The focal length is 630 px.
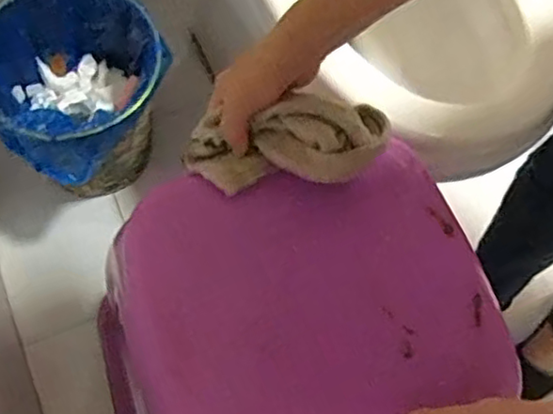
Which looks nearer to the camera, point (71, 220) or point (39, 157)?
point (39, 157)

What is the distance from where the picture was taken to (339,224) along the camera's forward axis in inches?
21.57

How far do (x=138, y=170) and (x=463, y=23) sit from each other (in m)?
0.52

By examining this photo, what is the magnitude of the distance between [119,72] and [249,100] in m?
0.55

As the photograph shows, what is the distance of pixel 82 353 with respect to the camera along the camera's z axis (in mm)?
937

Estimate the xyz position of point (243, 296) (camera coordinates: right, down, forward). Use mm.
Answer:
(-30, 80, 559)

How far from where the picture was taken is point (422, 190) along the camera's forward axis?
1.770 ft

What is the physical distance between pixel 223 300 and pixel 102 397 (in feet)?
1.50

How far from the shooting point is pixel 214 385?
55.9 cm

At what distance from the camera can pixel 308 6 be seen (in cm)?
45.4

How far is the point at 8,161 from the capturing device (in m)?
1.04

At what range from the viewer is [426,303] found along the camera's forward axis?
1.732 ft

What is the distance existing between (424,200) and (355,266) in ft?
0.27

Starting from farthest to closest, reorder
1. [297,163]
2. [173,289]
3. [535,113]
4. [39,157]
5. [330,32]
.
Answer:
[39,157]
[535,113]
[173,289]
[297,163]
[330,32]

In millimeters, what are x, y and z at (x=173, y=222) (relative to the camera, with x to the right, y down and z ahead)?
(-92, 14, 559)

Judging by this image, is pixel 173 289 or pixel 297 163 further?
pixel 173 289

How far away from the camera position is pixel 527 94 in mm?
642

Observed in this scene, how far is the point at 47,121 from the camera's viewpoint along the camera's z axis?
80.6cm

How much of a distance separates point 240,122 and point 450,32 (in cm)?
46.7

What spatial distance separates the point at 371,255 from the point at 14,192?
0.72 m

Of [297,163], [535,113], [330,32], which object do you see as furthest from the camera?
[535,113]

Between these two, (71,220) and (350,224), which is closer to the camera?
(350,224)

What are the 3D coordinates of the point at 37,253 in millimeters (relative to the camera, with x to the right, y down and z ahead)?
(-378, 74, 972)
